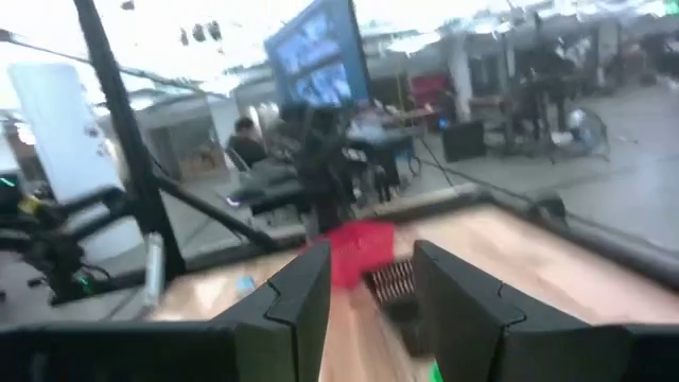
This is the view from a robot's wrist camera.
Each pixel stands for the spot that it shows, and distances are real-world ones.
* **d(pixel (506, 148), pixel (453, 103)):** 3.0 ft
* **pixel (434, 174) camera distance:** 15.3 ft
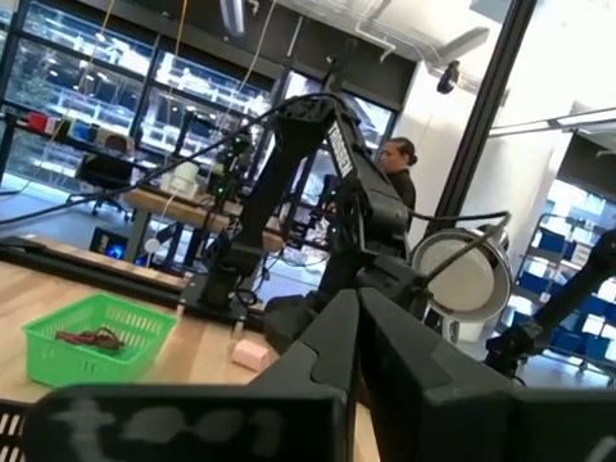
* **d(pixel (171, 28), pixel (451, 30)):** 8.4 ft
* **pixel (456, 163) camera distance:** 2.6 ft
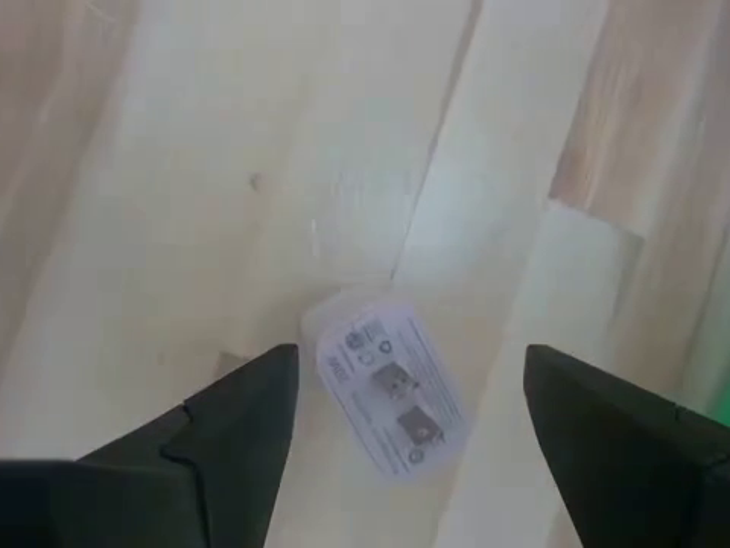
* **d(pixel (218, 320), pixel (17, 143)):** 0.2 ft
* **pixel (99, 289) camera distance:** 0.4 ft
